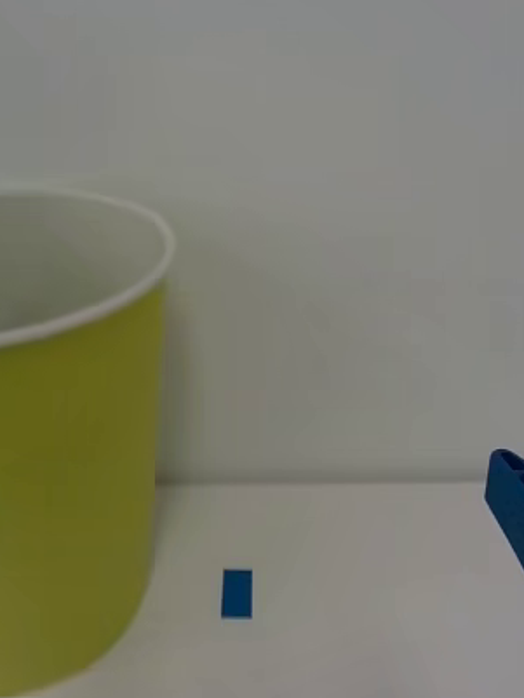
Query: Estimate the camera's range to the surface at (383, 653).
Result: 41.3 cm
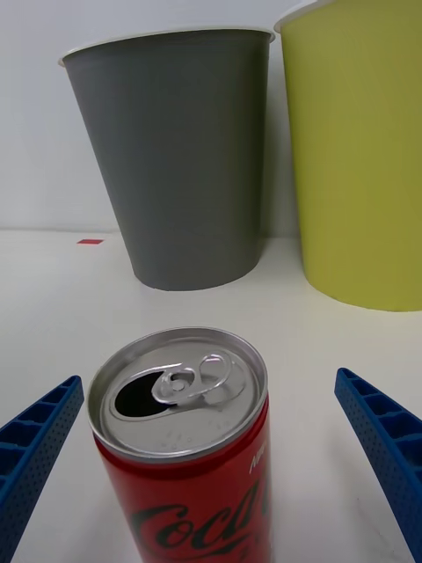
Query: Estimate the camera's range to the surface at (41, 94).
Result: 52.1 cm
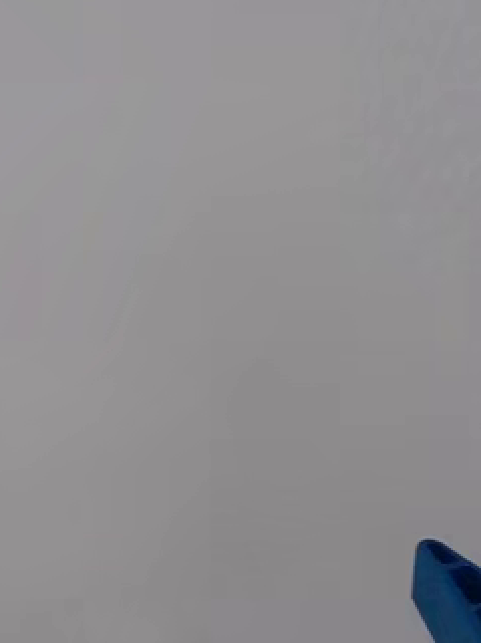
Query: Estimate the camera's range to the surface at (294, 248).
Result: 19.1 cm
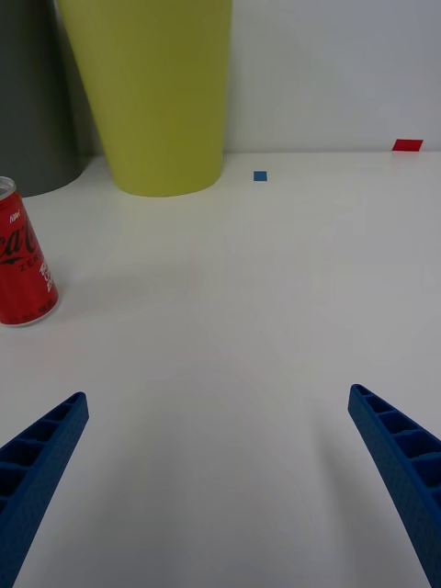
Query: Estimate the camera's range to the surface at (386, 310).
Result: 28.9 cm
